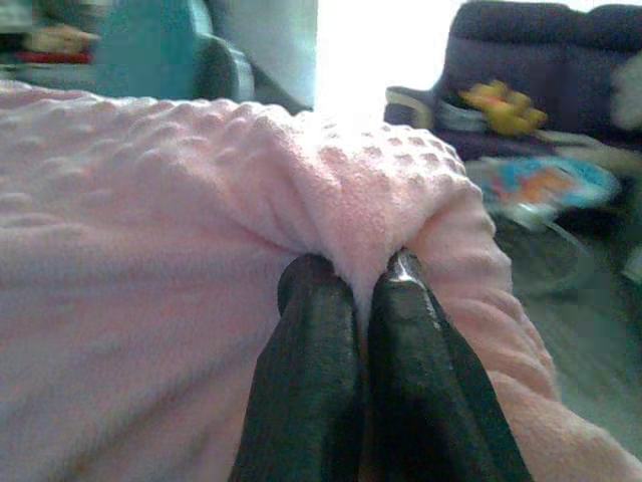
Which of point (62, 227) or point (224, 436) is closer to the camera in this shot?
point (224, 436)

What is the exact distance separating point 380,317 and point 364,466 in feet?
0.076

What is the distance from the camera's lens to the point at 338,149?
106 millimetres

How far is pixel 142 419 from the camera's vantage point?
8.2 cm

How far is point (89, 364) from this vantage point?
8.8 centimetres

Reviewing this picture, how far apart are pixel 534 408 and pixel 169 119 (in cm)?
15.2

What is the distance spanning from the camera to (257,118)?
13.9 cm

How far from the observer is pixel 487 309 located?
0.108 meters

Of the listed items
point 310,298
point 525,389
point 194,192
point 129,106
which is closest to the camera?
point 310,298

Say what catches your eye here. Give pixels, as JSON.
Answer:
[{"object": "dark sofa", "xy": [562, 60]}, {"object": "yellow toy", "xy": [503, 106]}]

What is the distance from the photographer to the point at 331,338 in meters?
0.062

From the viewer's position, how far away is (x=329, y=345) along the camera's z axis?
0.199ft

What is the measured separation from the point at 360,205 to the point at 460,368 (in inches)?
1.48

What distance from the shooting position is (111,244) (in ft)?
0.334

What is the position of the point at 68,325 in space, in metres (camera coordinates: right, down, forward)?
(-0.057, 0.020, 0.093)

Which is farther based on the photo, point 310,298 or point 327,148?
point 327,148

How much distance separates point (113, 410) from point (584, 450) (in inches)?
3.53

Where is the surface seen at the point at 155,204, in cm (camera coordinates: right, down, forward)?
(-4.5, -0.9, 11.3)
